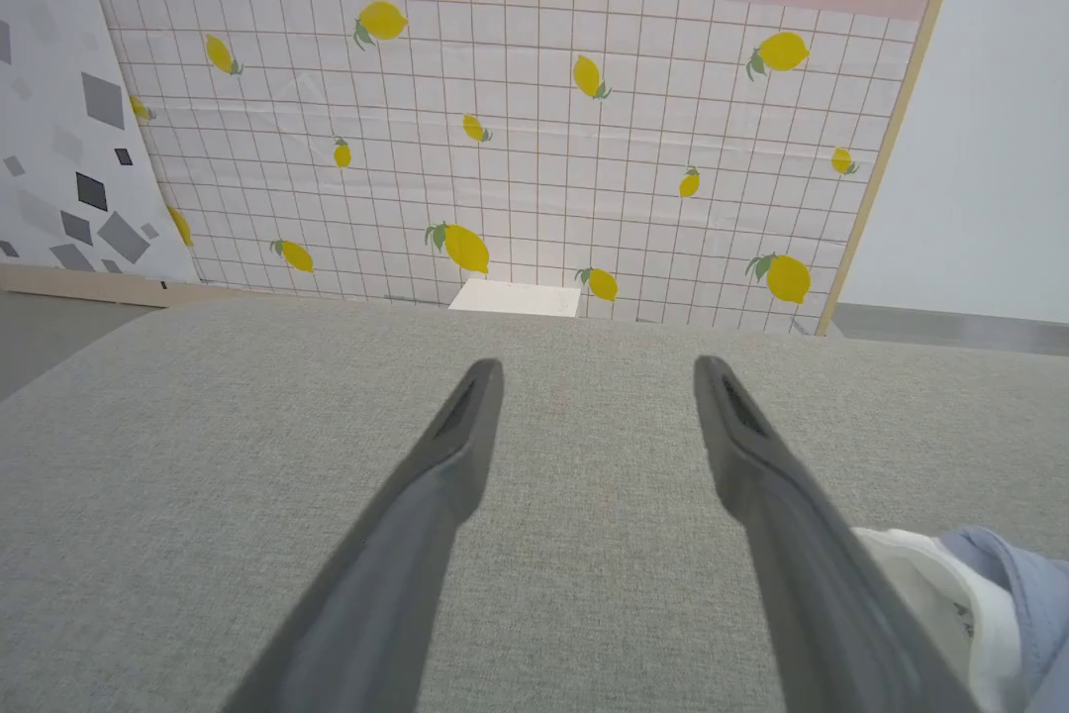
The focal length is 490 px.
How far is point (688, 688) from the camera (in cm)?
16.5
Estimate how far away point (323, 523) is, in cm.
21.4
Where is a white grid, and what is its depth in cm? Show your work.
Position in the image: (561, 189)
Edge pixels: (152, 120), (870, 175)
Apparent span = sqrt((870 - 152)^2 + (175 - 120)^2) = 720 px
Physical span: about 112.7 cm
Distance from the camera = focal length * physical span / apparent span = 490 * 112.7 / 720 = 76.7 cm
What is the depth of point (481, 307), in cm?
79.8
